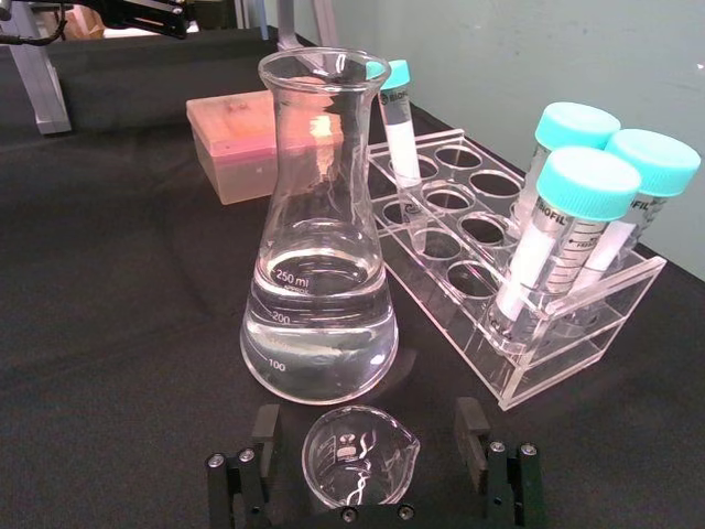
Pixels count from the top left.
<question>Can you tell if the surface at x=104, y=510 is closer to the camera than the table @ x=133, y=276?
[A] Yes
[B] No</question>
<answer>[A] Yes</answer>
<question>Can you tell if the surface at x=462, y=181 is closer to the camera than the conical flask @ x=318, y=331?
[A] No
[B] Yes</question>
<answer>[A] No</answer>
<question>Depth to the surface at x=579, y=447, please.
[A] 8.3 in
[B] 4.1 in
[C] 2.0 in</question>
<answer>[A] 8.3 in</answer>
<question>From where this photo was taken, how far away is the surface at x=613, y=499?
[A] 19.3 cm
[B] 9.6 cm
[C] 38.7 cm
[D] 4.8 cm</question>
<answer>[A] 19.3 cm</answer>
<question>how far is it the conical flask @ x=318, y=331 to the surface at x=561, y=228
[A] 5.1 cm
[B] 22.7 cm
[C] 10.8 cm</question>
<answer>[C] 10.8 cm</answer>
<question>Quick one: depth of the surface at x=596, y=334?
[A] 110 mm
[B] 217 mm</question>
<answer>[B] 217 mm</answer>
